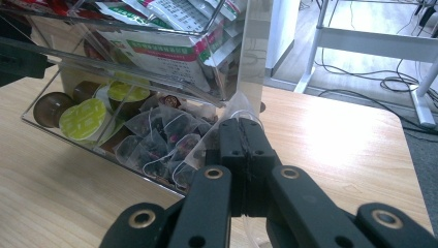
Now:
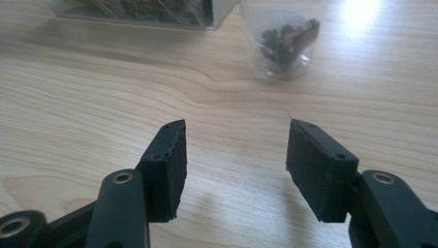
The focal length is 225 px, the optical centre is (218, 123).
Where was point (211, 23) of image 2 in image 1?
hidden
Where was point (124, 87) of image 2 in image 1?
out of view
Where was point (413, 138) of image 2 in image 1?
out of view
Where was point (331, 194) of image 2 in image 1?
on the gripper
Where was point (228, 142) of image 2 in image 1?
out of view
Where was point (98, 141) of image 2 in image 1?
out of view
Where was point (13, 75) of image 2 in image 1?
[30, 229]
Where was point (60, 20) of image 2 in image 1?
[81, 150]
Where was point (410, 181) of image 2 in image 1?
out of view
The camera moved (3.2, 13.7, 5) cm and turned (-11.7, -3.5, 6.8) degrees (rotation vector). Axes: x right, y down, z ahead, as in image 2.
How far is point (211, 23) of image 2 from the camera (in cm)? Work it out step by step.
Same point in image 1: hidden, so can't triangulate
Estimated depth ≈ 22.7 cm
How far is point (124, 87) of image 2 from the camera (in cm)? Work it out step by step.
Same point in image 1: out of view, so can't triangulate
Estimated depth ≈ 19.3 cm
